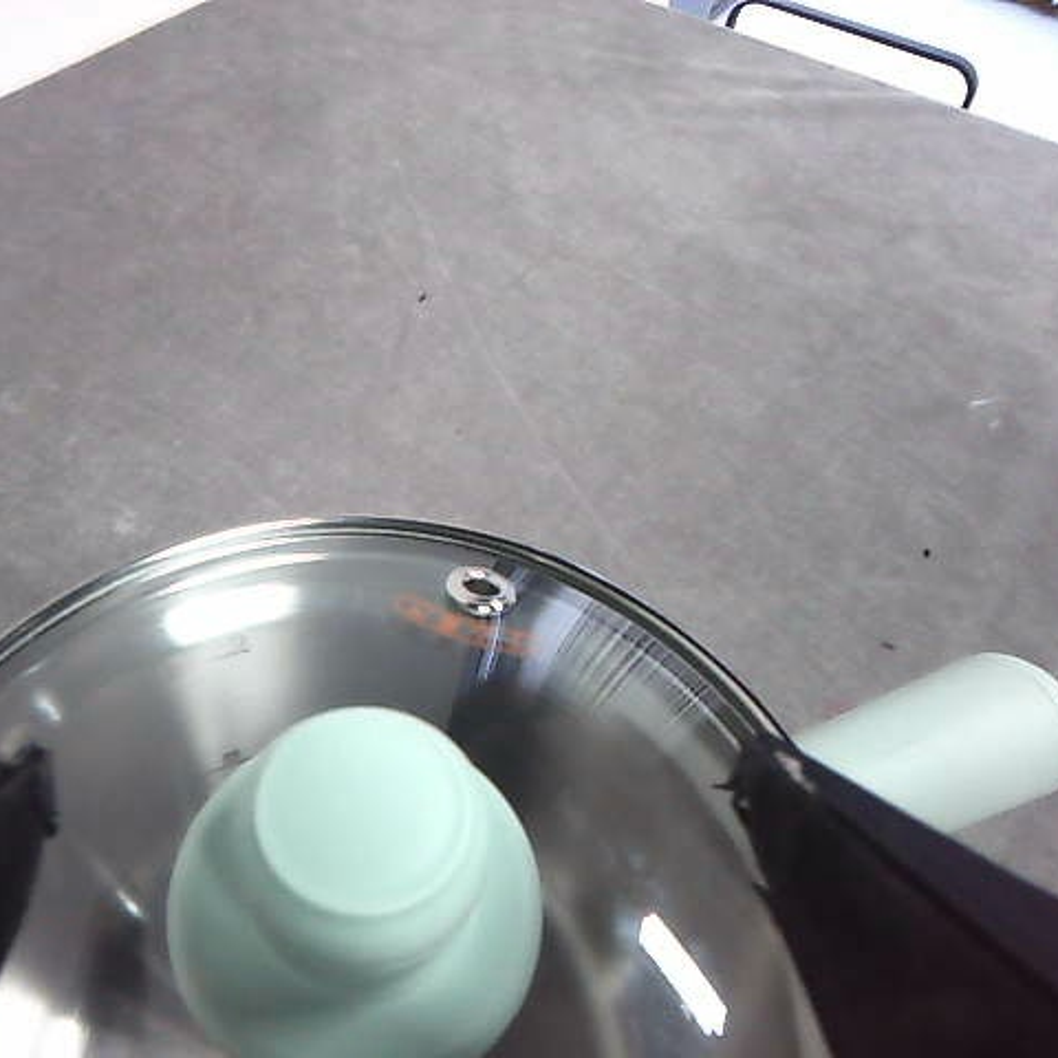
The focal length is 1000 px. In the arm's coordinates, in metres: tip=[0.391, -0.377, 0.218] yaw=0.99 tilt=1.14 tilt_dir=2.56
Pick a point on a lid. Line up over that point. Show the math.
Lid: at (168, 671)
Going straight down, the gripper lands at: (405, 770)
Error right in the picture: about -0.039 m
Error up in the picture: about 0.032 m
Picture right, in the arm's axes = (cos(yaw), sin(yaw)) = (cos(0.99), sin(0.99)) = (0.549, 0.836)
Picture up, in the arm's axes = (-sin(yaw), cos(yaw)) = (-0.836, 0.549)
Move = error right * picture right + error up * picture up = -0.039 * (0.549, 0.836) + 0.032 * (-0.836, 0.549) = (-0.048, -0.015) m
Goal = tip + move = (0.391, -0.377) + (-0.048, -0.015) = (0.343, -0.392) m
Distance to move = sqrt((-0.048)^2 + (-0.015)^2) = 0.050 m
Lined up already (within 0.02 m)? 0.050 >= 0.02, so no
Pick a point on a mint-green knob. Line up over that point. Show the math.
Mint-green knob: at (353, 909)
Going straight down, the gripper lands at: (405, 770)
Error right in the picture: about -0.006 m
Error up in the picture: about -0.018 m
Picture right, in the arm's axes = (cos(yaw), sin(yaw)) = (cos(0.99), sin(0.99)) = (0.549, 0.836)
Picture up, in the arm's axes = (-sin(yaw), cos(yaw)) = (-0.836, 0.549)
Move = error right * picture right + error up * picture up = -0.006 * (0.549, 0.836) + (-0.018) * (-0.836, 0.549) = (0.012, -0.015) m
Goal = tip + move = (0.391, -0.377) + (0.012, -0.015) = (0.403, -0.392) m
Distance to move = sqrt(0.012^2 + (-0.015)^2) = 0.019 m
Lined up already (within 0.02 m)? 0.019 < 0.02, so yes
